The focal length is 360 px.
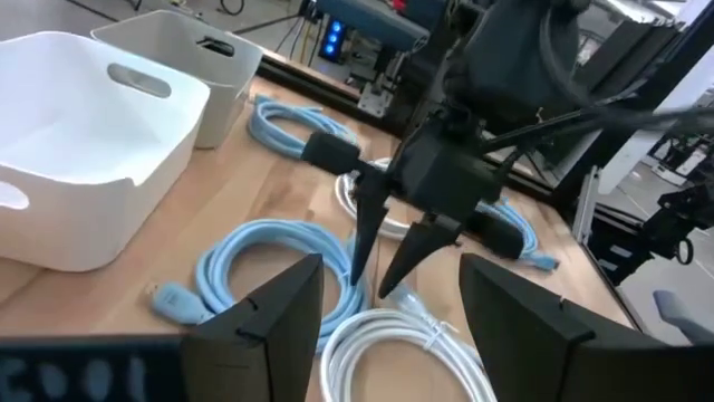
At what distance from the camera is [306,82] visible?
0.653 meters

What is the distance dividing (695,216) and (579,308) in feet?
2.845

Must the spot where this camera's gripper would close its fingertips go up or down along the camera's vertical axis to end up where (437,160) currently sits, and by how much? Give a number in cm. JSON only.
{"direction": "up", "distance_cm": 4.8}

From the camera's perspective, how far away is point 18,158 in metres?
0.274

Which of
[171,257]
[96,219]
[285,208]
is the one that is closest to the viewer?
[96,219]

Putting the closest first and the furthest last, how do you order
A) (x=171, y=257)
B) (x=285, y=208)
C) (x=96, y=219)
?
(x=96, y=219), (x=171, y=257), (x=285, y=208)

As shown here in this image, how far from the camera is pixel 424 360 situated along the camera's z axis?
288 millimetres

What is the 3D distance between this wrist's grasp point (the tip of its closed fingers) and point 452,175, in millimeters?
133

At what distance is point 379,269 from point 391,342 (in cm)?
8.2

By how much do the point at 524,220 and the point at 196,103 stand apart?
480 millimetres

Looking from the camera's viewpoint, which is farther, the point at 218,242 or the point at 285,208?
the point at 285,208

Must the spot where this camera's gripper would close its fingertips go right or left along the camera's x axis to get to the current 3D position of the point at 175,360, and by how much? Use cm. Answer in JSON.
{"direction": "left", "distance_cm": 2.9}

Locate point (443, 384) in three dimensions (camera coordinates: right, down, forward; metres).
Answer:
(0.064, 0.136, 0.275)

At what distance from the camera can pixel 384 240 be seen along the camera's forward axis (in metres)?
0.395

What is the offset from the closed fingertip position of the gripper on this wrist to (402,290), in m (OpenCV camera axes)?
(0.028, 0.057, 0.215)

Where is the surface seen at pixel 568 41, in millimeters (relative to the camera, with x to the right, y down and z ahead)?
(117, -92, 200)

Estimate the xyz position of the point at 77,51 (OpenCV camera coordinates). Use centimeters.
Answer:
(-23.6, -12.9, 29.8)

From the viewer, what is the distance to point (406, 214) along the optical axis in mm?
456

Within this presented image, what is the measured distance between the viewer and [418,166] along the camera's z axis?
9.69 inches

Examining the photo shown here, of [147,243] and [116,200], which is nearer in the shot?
[116,200]

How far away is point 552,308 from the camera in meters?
0.070

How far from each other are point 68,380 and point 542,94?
9.24 inches

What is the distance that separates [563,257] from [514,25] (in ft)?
1.490

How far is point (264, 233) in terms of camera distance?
1.028ft

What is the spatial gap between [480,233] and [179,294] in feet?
0.743

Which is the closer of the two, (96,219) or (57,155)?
(96,219)

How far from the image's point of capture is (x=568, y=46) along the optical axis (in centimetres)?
20.1
